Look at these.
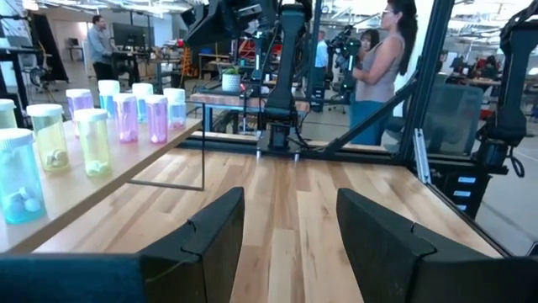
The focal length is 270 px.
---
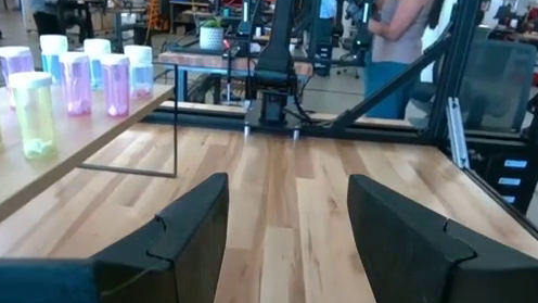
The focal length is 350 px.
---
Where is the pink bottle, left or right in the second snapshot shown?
Left

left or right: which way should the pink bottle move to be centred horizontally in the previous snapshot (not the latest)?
Right

